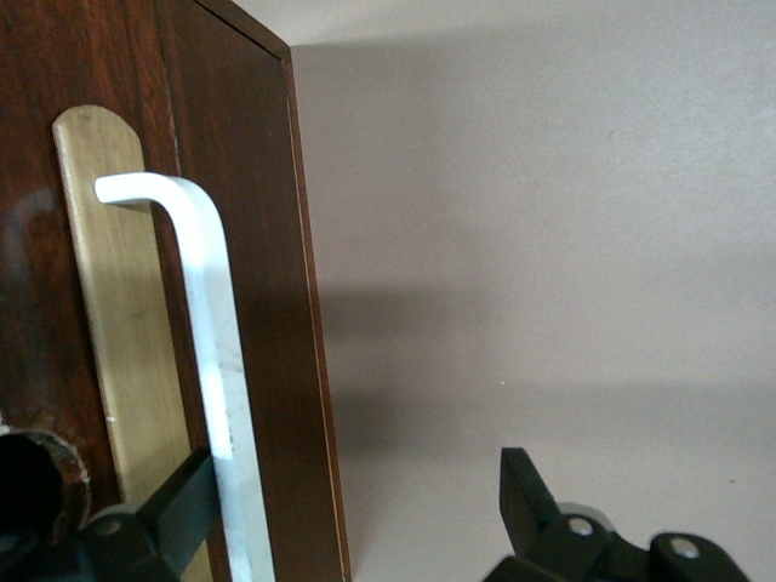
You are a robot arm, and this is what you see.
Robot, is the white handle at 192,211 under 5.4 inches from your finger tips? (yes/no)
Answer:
Yes.
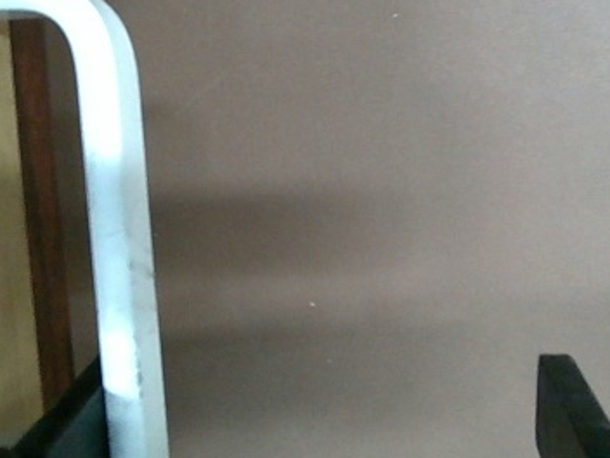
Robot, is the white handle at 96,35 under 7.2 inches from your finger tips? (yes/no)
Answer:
Yes.
